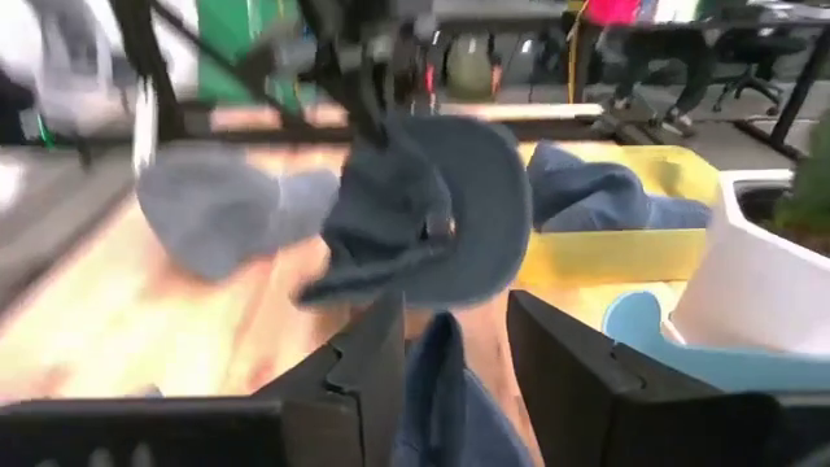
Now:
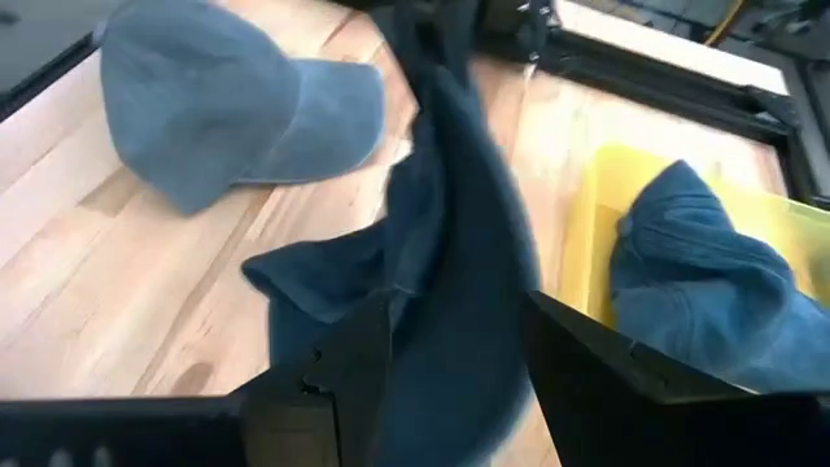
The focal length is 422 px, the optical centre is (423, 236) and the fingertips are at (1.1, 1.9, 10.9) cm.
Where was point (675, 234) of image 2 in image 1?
[558, 176]
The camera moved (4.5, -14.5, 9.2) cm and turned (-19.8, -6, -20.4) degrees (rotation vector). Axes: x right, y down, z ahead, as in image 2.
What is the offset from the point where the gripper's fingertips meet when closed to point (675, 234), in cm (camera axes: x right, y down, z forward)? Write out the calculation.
In image 1: (558, 176)
Lens distortion: small
With the camera's turn undone = (558, 176) rotated by (19.8, 6, 20.4) degrees = (667, 80)
Parallax in y = 80 - 234 = -154 px
Pixels from centre = 80 - 236 = -156 px
Depth = (focal length × move down - pixels from centre × move ahead) / parallax = (422 × (-14.5) - (-156) × 9.2) / (-154) = (-6119 - (-1435.2)) / (-154) = -4683.8 / (-154) = 30.4 cm
Right of the camera ≈ 18.3 cm
Down from the camera ≈ -0.2 cm
From the fingertips = (right, down, depth) - fingertips = (18.3, -0.2, 30.4) - (1.1, 1.9, 10.9) = (17.2, -2.1, 19.5) cm
Between the fingers? no
